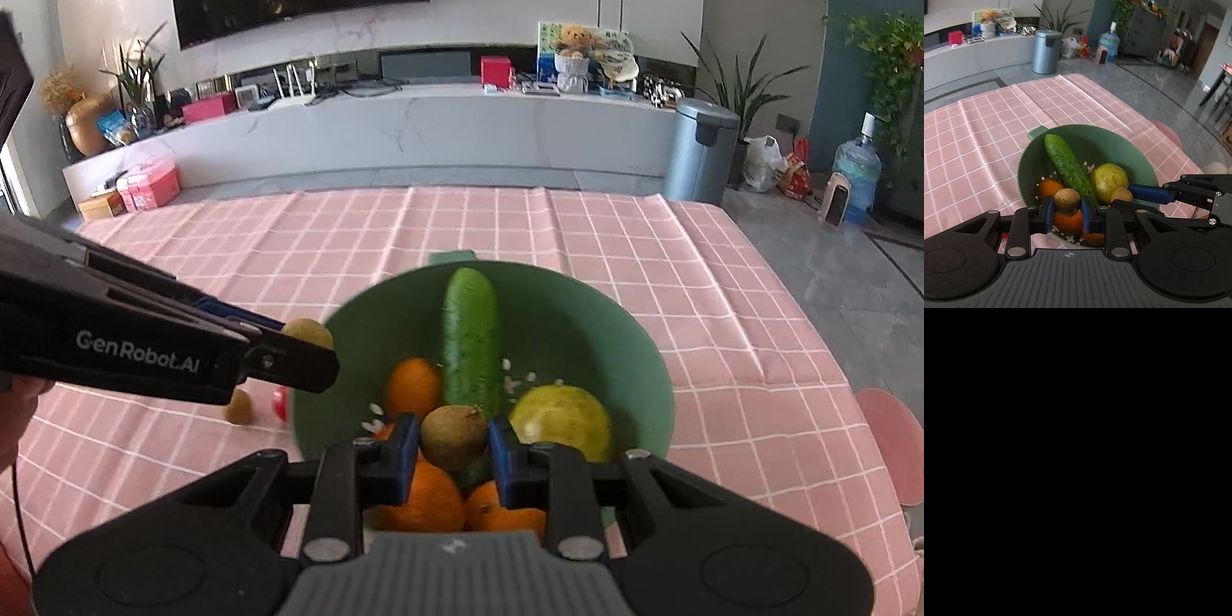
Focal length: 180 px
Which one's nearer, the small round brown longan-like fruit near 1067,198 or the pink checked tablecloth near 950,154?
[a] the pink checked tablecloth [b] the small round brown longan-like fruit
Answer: [b] the small round brown longan-like fruit
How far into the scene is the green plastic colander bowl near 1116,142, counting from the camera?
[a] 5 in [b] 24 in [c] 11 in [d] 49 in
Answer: [c] 11 in
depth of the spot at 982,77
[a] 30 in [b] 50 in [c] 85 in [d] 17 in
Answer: [b] 50 in
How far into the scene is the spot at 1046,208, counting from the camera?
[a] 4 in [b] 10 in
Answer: [a] 4 in
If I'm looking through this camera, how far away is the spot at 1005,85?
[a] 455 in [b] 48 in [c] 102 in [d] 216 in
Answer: [b] 48 in
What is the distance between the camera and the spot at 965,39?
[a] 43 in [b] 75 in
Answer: [a] 43 in
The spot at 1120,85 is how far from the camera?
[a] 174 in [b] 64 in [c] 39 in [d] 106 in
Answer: [b] 64 in
